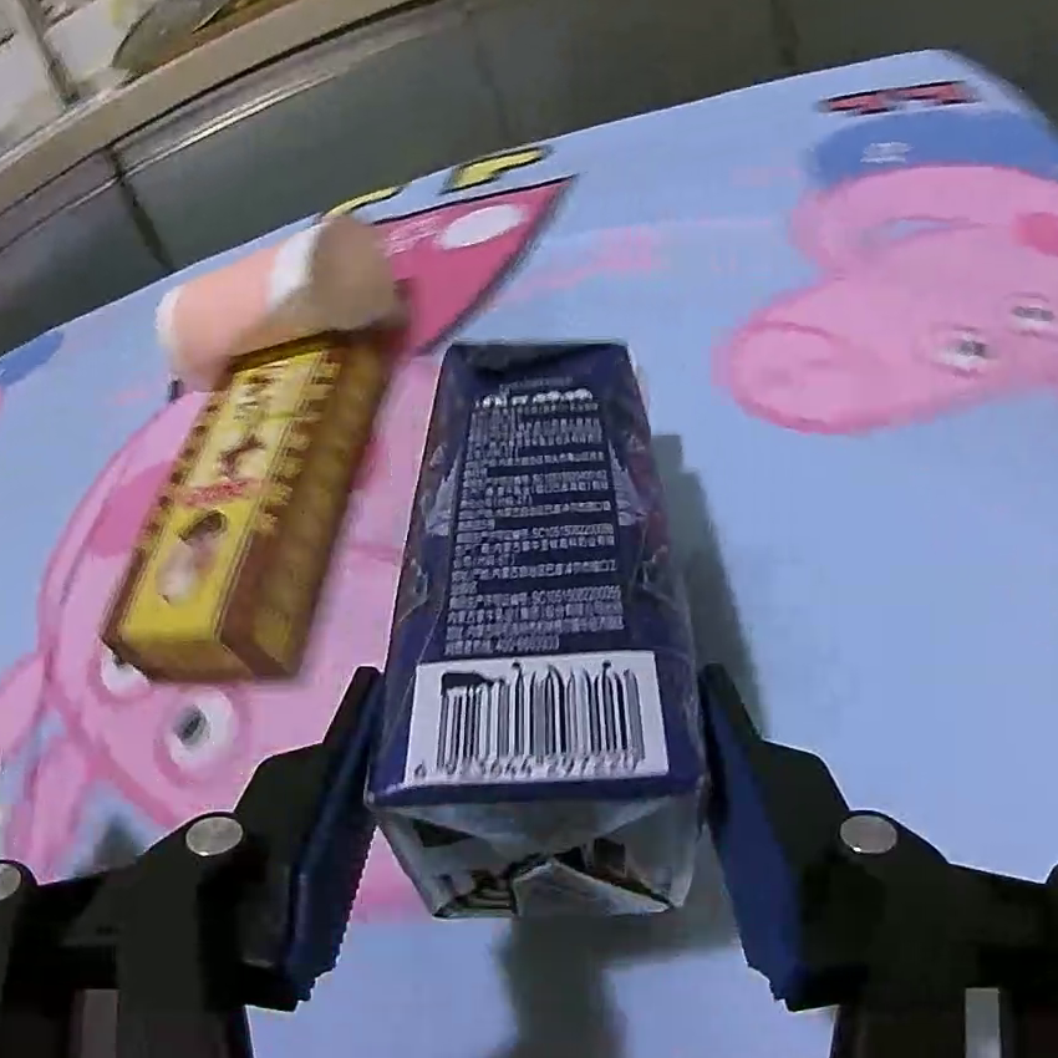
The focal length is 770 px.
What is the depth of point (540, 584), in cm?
10.8
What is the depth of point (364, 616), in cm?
20.3
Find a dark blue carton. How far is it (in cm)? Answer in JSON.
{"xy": [542, 747], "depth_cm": 8.7}
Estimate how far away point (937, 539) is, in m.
0.164
